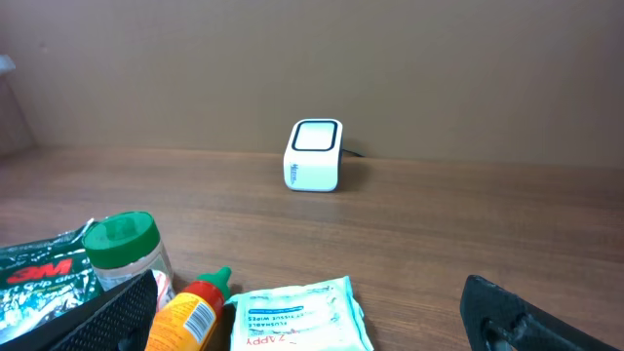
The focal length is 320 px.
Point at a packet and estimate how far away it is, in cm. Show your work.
Location: (306, 317)
Edges: (235, 321), (363, 313)
Apparent size = √((363 - 235)² + (321 - 313)²) = 128 px
Physical size ≈ 11.0 cm
Distance = focal length · physical size / apparent size = 320 · 11.0 / 128 = 27.5 cm
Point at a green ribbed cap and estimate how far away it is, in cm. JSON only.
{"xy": [120, 240], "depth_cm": 29.8}
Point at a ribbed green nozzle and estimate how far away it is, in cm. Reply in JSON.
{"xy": [217, 279], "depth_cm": 31.2}
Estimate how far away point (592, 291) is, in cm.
30.7
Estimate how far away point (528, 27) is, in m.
0.464
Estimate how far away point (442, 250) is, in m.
0.373
